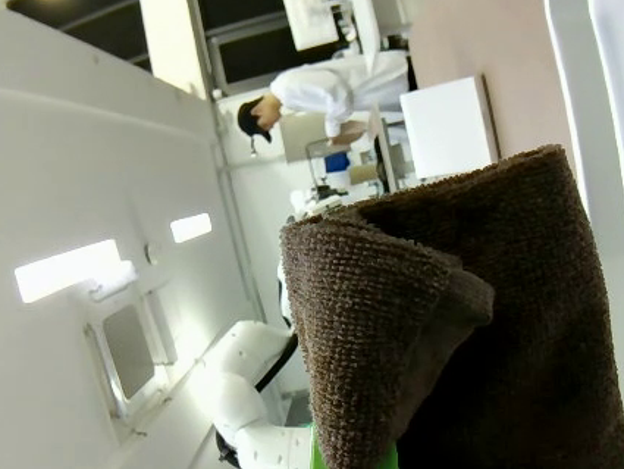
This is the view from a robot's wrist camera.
Can you see whether the cloth seen at (479, 366) or the spot at (144, 113) is farther from the camera?
A. the spot at (144, 113)
B. the cloth seen at (479, 366)
Answer: A
Is it the case that the spot at (548, 215) lies farther from the camera than the spot at (9, 41)?
A. Yes
B. No
Answer: B
What's the distance between the cloth seen at (479, 366) and the spot at (12, 233)?
A. 0.8 m
B. 0.4 m
C. 2.6 m
D. 1.4 m
Answer: C
